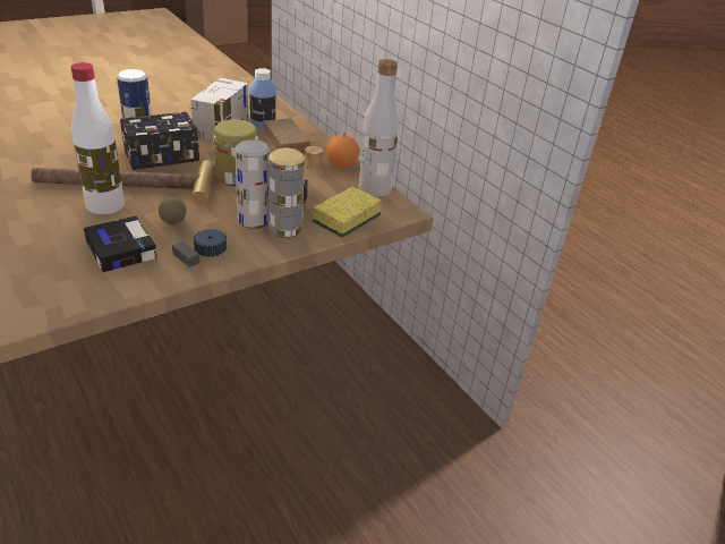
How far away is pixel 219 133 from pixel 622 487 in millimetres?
1259

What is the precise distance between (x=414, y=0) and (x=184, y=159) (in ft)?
2.343

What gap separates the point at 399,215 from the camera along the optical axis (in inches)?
45.31

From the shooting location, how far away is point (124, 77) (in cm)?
119.6

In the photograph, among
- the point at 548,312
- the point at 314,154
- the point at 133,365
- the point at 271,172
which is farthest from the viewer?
the point at 548,312

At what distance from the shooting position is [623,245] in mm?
2526

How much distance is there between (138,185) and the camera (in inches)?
45.16

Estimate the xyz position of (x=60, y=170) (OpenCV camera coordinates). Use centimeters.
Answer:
(-50.7, -17.0, 113.2)

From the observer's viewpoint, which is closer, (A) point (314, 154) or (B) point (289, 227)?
(B) point (289, 227)

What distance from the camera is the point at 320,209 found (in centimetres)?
109.1

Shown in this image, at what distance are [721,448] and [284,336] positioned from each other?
1216 mm

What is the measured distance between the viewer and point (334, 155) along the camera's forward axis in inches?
48.94

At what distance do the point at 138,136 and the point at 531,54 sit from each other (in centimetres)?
76.6

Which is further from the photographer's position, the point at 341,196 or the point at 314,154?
the point at 314,154

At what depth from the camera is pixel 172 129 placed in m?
1.199

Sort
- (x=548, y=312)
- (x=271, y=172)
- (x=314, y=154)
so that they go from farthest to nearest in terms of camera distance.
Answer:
1. (x=548, y=312)
2. (x=314, y=154)
3. (x=271, y=172)

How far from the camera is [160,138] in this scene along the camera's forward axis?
119.2cm

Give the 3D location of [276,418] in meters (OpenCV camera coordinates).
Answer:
(-0.219, 0.375, 1.722)

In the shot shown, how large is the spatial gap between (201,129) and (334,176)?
0.287 metres

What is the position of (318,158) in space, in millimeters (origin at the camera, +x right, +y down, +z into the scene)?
(-81, -210, 1244)

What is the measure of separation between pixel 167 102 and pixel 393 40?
596mm

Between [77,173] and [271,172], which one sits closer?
[271,172]

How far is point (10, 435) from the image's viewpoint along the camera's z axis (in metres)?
1.615
